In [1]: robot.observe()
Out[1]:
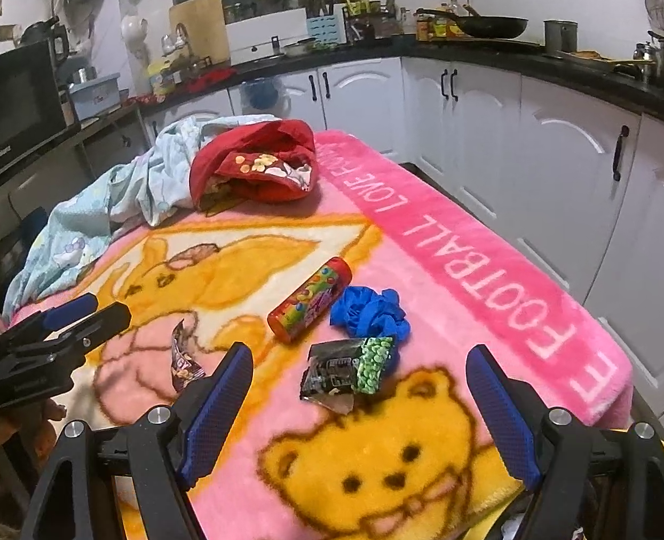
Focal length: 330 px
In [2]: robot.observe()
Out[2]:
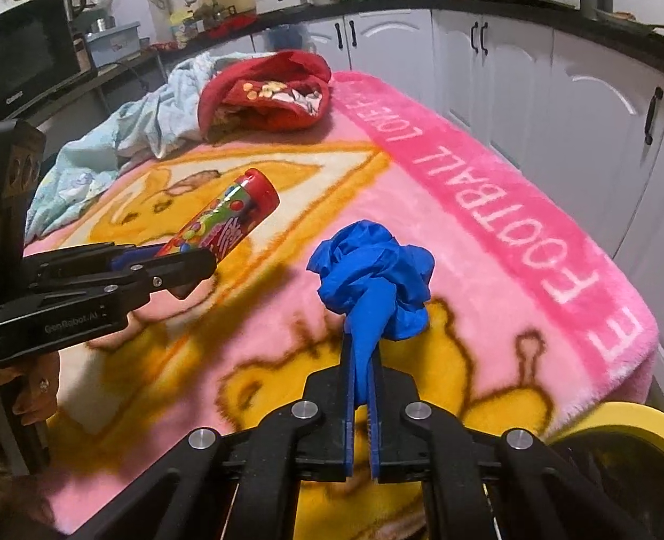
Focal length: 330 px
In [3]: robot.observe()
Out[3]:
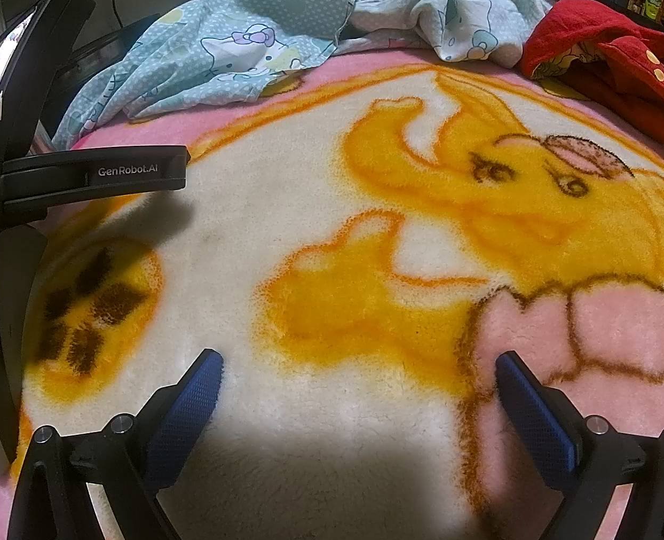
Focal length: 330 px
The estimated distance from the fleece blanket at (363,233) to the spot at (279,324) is 0.051 metres.
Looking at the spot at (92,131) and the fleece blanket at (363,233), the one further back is the spot at (92,131).
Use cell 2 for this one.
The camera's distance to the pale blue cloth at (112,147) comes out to 0.461 metres.
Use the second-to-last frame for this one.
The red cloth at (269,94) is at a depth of 0.381 metres.
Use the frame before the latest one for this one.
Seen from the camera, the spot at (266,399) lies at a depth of 0.183 metres.
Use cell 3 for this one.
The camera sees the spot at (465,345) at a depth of 0.105 metres.
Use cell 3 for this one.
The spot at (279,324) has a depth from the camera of 0.115 metres.
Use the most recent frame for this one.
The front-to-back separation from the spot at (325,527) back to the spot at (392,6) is 0.157 metres.
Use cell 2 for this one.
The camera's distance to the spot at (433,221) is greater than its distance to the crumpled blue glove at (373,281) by 0.129 metres.
